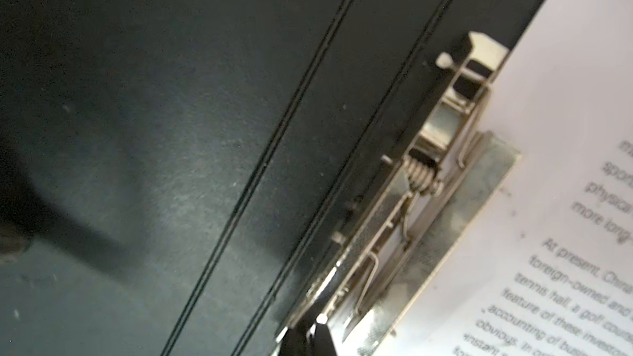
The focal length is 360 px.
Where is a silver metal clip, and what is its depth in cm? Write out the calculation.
Pixel: (432, 185)
Opposite edges: (371, 181), (460, 234)
Span in pixels = √((460 - 371)² + (234 - 181)²) = 104 px
Actual span ≈ 2.6 cm
Distance from the camera = focal length × actual span / span in pixels = 360 × 2.6 / 104 = 9.0 cm
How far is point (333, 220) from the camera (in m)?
0.099
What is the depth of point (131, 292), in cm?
11.2
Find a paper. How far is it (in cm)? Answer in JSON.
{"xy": [617, 330], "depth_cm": 9.8}
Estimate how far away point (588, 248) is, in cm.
9.2
